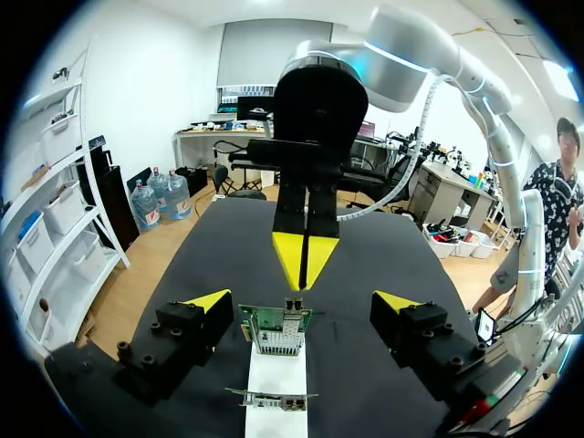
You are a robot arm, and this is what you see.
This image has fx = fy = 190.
**From the viewpoint of this shot, is the surface at x=154, y=150 under 1 m away?**
No

**distance camera the surface at x=370, y=296
(in metres)**
Roughly 0.35 m

**what depth is the surface at x=259, y=113 at
(in metres)**
Roughly 0.18 m

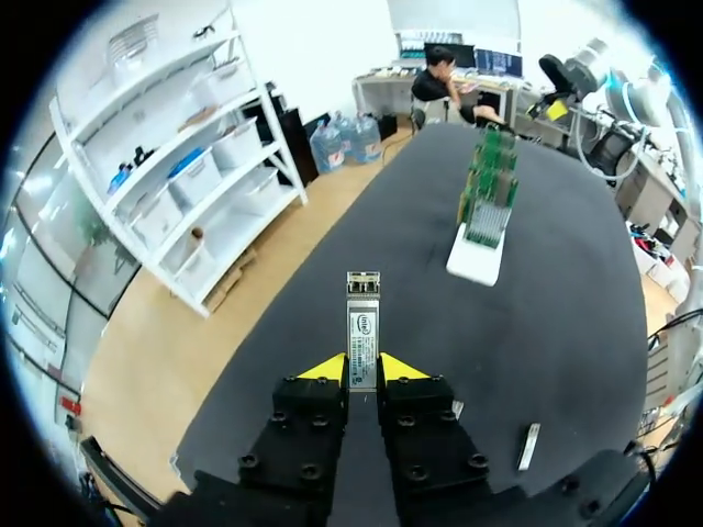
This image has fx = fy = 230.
**From the viewpoint of this shot, is the surface at x=282, y=206 under 2 m away?**
Yes

**distance camera the surface at x=263, y=238
(in metres)**
Roughly 1.63 m

**what depth is the surface at x=180, y=190 at
(in metres)**
Roughly 0.91 m

